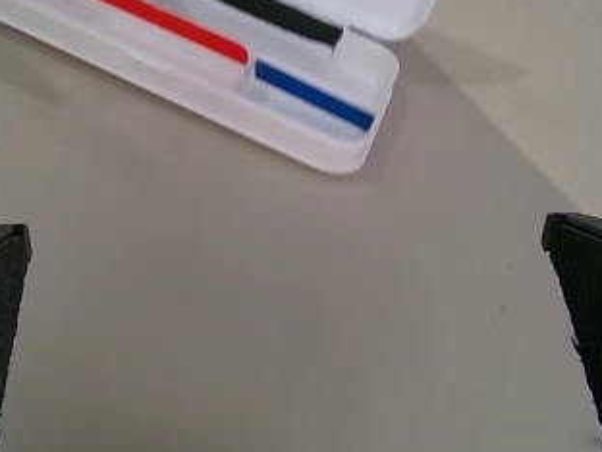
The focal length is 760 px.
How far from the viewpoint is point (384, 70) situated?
1.209 feet

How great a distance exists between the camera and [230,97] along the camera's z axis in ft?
1.038

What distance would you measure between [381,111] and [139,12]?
0.117 metres

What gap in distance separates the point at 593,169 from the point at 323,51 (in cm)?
14.9

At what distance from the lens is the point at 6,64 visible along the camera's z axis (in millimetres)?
321

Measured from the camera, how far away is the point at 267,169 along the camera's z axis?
1.055 ft

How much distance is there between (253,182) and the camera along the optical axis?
31.4 centimetres

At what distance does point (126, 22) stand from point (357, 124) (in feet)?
0.374

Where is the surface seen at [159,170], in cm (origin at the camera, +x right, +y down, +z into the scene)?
(-5.7, -2.2, 30.3)

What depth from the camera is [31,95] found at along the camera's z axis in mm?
312

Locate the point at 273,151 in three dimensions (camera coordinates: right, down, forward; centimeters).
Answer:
(-1.2, -3.2, 33.0)

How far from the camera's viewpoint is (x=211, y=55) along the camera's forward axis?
0.336 metres

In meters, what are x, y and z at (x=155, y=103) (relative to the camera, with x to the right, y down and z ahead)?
(-0.064, -0.054, 0.331)

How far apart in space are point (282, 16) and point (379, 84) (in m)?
0.055

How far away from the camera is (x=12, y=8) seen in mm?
326

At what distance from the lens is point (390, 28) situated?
347 millimetres

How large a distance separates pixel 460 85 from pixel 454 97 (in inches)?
0.53

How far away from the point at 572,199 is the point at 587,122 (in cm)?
7.4
